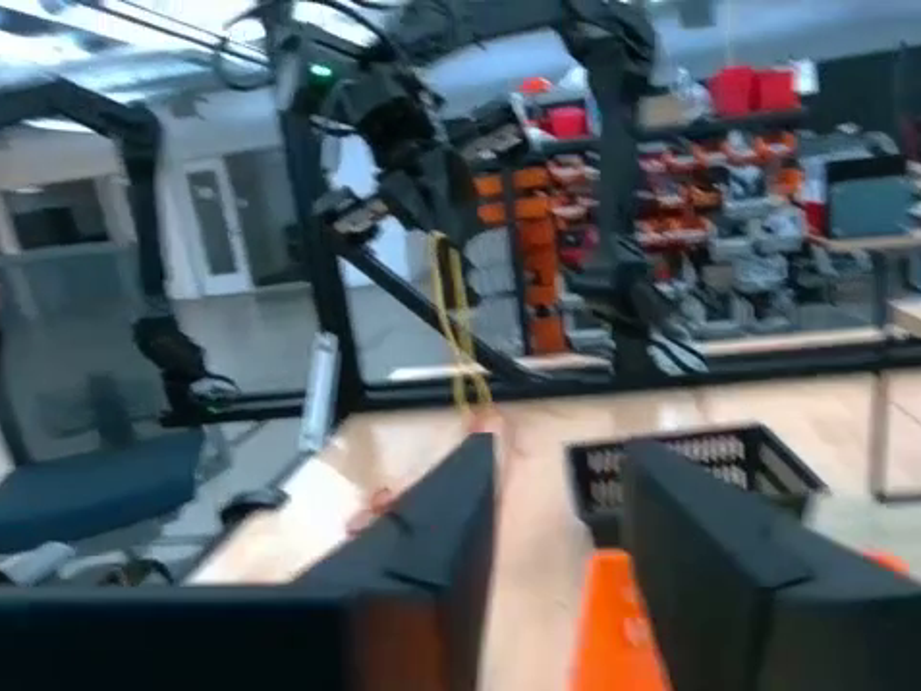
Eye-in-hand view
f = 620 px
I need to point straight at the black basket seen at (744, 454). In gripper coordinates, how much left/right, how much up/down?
right: 7.1 inches, then down: 7.4 inches

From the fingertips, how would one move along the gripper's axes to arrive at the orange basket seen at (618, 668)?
right: 2.1 inches, then down: 8.3 inches, then forward: 5.7 inches

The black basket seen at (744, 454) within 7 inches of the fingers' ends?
no

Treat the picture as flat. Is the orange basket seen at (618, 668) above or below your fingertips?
below

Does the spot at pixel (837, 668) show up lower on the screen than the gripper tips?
yes

